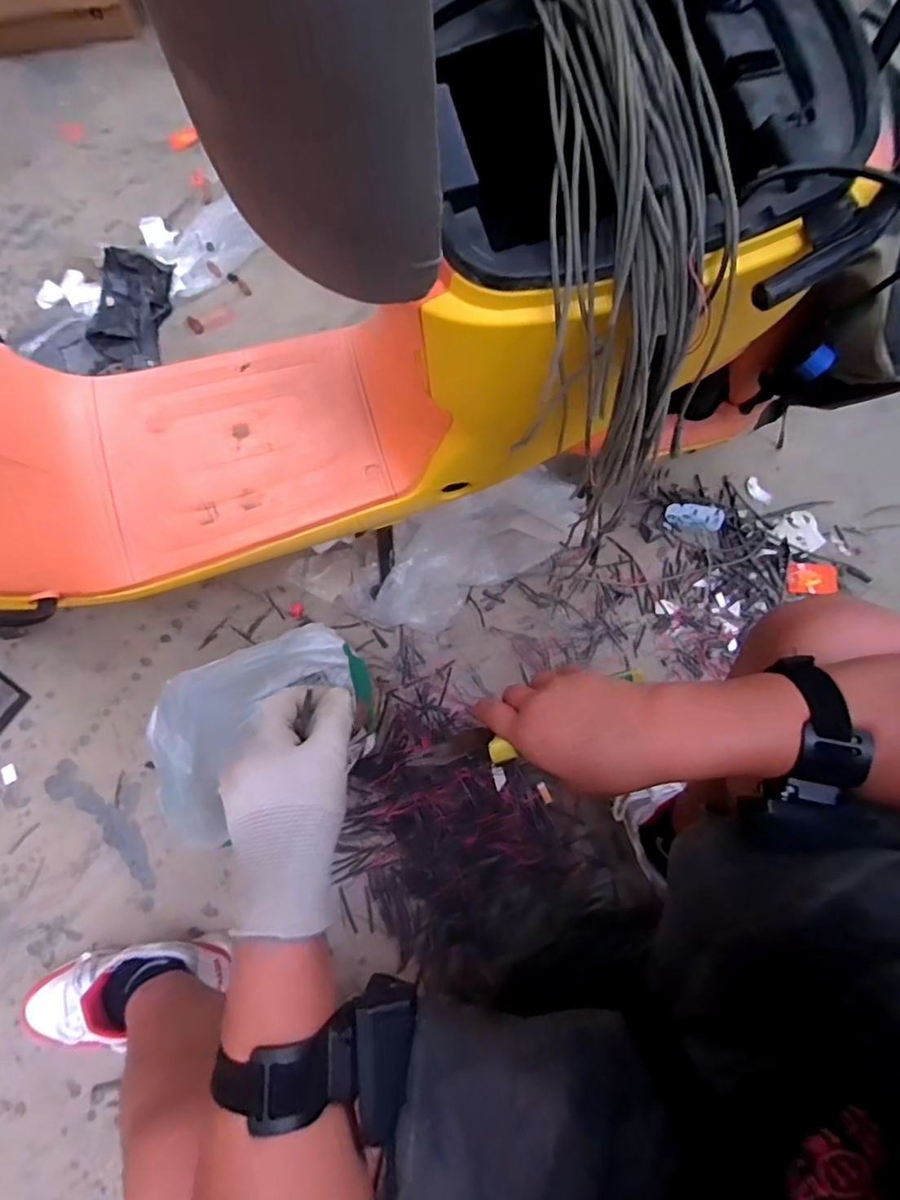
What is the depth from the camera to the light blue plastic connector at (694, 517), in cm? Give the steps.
Opposite edges: (664, 515), (725, 519)
Real size across the line of sight: about 10.2 cm
Apparent size = sqrt((725 - 664)^2 + (519 - 515)^2) = 61 px
Focal length: about 560 px
Distance = focal length * real size / apparent size = 560 * 10.2 / 61 = 93.6 cm
